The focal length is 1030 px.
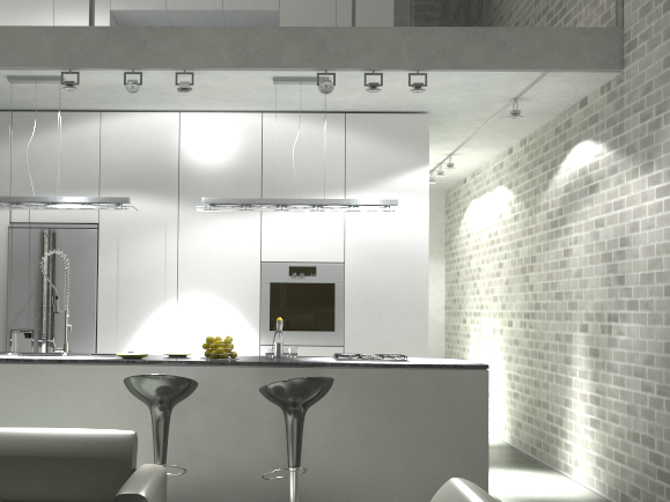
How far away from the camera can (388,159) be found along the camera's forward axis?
8.71 metres

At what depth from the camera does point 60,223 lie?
861cm

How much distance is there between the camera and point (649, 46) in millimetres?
6842

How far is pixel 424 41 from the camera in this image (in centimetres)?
726

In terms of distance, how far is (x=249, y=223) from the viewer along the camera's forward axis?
861 centimetres

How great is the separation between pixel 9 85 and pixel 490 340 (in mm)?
6109

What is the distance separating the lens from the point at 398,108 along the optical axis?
8607 mm

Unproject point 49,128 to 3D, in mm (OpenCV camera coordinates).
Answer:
(-2422, -1038, 8541)

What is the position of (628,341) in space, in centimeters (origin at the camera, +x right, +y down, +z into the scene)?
(197, 61, 713)

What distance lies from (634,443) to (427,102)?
3.09m

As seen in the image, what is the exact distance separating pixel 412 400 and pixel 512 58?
2.48 m

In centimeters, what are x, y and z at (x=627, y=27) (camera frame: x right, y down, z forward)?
(198, -153, 726)

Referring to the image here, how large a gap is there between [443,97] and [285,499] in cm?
343

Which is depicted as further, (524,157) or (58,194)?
(524,157)

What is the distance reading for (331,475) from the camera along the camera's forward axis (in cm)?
665

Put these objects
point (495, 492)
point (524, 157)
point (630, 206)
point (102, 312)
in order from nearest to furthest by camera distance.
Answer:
point (630, 206) → point (495, 492) → point (102, 312) → point (524, 157)

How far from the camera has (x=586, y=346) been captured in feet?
26.5

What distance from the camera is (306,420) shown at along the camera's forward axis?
21.8 ft

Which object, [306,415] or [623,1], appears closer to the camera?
[306,415]

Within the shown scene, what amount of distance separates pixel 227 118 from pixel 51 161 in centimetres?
154

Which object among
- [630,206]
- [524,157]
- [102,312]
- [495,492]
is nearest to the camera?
[630,206]

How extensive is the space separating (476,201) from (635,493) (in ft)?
19.1

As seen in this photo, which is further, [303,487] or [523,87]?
[523,87]
